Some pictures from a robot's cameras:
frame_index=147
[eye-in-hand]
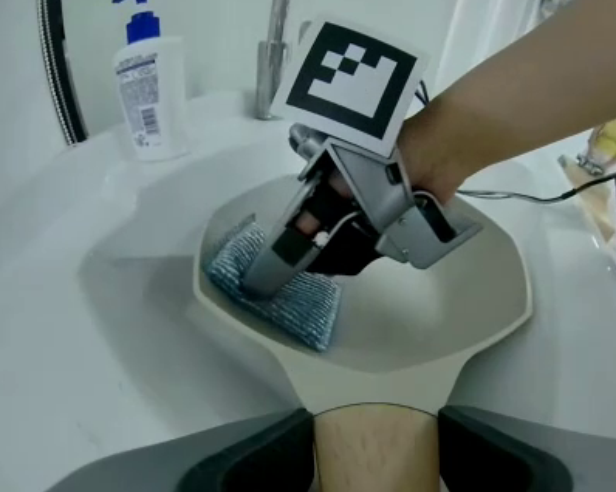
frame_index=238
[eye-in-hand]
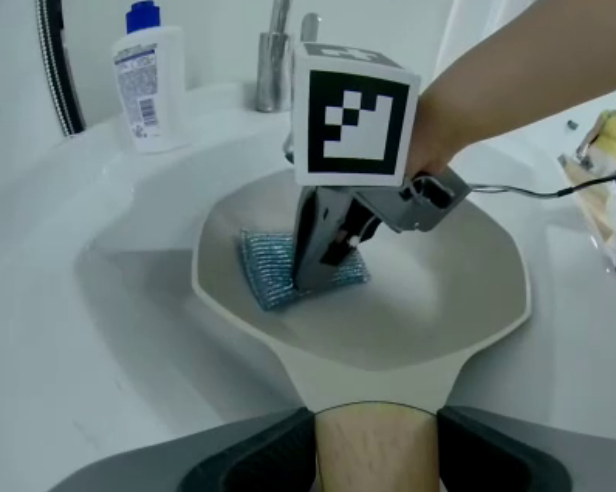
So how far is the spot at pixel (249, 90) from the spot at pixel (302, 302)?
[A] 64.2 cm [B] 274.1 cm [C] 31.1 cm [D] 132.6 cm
C
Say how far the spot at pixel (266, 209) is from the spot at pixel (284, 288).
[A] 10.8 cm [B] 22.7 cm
A
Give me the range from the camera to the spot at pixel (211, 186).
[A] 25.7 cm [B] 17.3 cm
A
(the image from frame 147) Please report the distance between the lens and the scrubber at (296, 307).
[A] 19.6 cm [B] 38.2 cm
A
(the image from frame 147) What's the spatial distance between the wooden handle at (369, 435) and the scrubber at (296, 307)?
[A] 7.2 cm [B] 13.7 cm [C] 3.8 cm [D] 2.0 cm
B
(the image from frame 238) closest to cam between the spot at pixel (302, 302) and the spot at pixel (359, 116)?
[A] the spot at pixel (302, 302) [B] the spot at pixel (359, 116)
B
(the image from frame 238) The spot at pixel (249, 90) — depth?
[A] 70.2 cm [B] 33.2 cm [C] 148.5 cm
B
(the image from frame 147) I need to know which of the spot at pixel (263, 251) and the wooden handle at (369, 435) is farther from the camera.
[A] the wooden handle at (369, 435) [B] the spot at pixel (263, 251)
B
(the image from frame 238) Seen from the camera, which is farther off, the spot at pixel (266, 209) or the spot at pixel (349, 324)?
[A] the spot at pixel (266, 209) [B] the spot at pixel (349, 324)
A
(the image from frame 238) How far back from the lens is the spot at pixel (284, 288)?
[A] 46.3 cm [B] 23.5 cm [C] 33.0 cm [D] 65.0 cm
B
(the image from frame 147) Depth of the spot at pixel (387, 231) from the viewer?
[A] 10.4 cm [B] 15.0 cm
B
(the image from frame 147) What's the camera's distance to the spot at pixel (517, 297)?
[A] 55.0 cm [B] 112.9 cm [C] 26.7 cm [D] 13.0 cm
D
